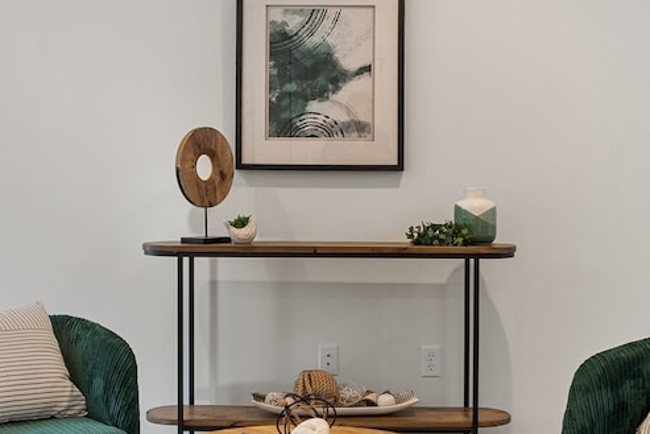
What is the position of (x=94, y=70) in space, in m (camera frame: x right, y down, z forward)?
(-0.91, -0.58, 3.70)

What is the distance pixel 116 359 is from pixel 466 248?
1.23 metres

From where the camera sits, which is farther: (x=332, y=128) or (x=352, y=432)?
(x=332, y=128)

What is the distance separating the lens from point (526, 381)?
3.70m

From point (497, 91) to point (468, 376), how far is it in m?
1.12

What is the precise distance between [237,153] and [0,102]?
0.97 meters

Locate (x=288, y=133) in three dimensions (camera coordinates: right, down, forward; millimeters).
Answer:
(-146, -328, 3688)

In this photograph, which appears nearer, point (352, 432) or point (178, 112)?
point (352, 432)

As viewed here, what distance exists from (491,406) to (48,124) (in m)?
2.08

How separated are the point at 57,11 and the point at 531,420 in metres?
2.48

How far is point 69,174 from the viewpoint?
3700 mm

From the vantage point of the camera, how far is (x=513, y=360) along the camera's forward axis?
3.70 meters

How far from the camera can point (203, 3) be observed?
145 inches

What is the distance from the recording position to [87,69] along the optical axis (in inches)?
146

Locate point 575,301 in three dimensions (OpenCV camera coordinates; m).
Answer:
(0.99, 0.33, 3.68)

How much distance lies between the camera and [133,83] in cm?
370

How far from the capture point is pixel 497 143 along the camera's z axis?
12.1 feet

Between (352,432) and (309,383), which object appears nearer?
(352,432)

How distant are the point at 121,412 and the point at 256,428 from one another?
48cm

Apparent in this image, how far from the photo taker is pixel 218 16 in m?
3.70

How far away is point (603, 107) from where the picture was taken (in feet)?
12.1
